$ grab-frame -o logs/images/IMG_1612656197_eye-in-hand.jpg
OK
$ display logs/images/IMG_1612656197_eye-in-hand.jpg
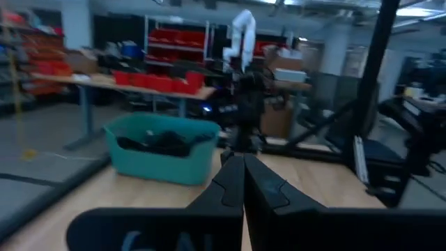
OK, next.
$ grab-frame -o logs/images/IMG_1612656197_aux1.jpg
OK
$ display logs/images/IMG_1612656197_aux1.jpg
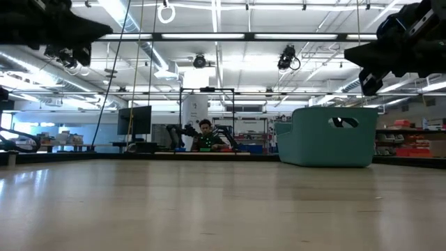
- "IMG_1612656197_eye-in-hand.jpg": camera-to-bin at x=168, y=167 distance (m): 0.53
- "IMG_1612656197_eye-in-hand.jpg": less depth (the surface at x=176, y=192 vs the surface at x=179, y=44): surface at x=176, y=192
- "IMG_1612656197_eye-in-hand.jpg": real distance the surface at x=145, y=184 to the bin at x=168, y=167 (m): 0.07
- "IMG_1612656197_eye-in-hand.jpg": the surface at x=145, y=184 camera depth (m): 0.53
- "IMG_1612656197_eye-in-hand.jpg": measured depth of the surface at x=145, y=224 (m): 0.03
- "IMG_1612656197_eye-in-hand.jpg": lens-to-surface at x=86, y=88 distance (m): 2.86
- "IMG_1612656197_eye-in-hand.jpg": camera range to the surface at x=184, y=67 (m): 3.28
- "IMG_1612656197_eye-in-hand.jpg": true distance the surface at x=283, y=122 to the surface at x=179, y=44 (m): 2.32
